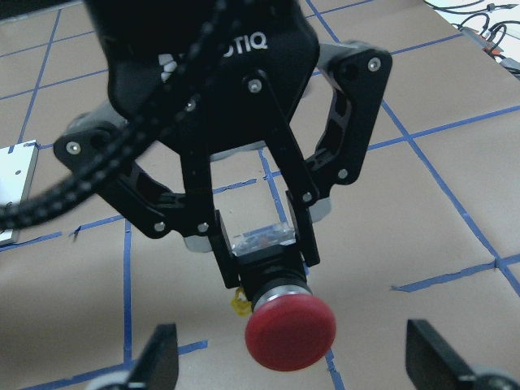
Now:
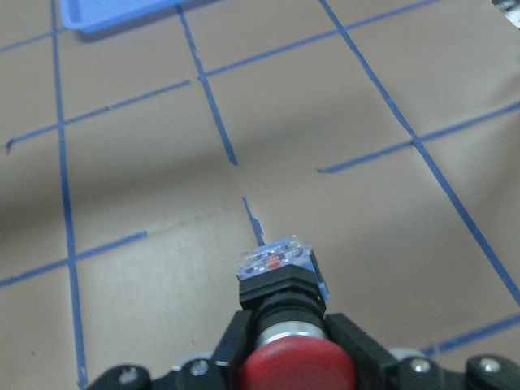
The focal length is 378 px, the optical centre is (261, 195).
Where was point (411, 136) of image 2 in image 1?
[494, 258]
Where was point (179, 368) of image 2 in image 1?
on the gripper
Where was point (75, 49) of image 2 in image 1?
hidden
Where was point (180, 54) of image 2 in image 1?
[247, 153]
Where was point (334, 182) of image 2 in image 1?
[410, 302]
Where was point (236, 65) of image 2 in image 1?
hidden
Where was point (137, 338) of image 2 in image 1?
out of view
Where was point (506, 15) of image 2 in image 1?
out of view
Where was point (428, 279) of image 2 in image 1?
out of view
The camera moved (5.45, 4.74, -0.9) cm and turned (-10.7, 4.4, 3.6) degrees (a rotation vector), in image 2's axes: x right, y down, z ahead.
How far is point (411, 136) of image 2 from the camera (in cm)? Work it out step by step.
In image 1: (494, 258)
Lens distortion: small
With the camera's turn undone = (494, 258) rotated by (10.7, -4.4, -3.6) degrees = (455, 173)
Disparity in x = 455 - 411 = 44 px
Pixels from centre = 455 - 261 = 194 px
Depth = (focal length * move right - pixels from centre * move ahead) / disparity = (378 * 5.45 - 194 * (-0.9)) / 44 = (2060.1 - (-174.6)) / 44 = 2234.7 / 44 = 50.8 cm
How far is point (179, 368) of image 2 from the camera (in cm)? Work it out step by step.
In image 1: it moves with the camera, so can't triangulate
Depth by eye ~ 10.8 cm
